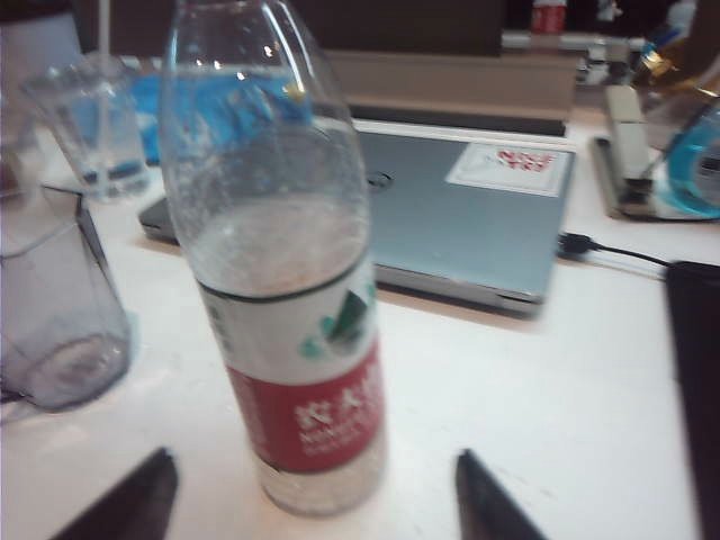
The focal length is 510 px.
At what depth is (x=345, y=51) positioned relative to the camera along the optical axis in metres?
0.717

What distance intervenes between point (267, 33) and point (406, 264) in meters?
0.220

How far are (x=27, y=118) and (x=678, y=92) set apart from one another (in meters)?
0.754

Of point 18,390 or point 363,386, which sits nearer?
point 363,386

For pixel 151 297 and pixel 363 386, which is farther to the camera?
pixel 151 297

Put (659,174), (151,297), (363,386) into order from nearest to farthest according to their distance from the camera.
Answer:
(363,386) < (151,297) < (659,174)

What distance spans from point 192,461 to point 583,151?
455 millimetres

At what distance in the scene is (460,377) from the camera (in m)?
0.285

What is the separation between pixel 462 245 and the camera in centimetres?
35.3

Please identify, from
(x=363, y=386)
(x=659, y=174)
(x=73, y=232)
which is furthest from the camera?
(x=659, y=174)

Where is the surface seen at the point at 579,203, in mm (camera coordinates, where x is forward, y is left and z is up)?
(434, -180, 55)

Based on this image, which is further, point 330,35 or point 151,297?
point 330,35

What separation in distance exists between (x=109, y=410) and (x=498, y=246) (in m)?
0.258

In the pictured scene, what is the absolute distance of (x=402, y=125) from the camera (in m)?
0.602

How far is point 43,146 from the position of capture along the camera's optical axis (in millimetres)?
604

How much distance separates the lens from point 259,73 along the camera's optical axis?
0.437 ft

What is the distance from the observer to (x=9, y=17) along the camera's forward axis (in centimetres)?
62.3

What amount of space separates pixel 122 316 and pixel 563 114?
0.524 metres

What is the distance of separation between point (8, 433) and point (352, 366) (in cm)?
21.6

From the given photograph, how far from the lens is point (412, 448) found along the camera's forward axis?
0.250m

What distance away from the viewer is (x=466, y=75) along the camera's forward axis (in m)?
0.631

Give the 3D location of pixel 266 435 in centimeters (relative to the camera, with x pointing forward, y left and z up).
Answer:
(19.2, 3.7, -6.3)

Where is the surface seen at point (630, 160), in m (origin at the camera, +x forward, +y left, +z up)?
(0.412, -0.211, 0.087)
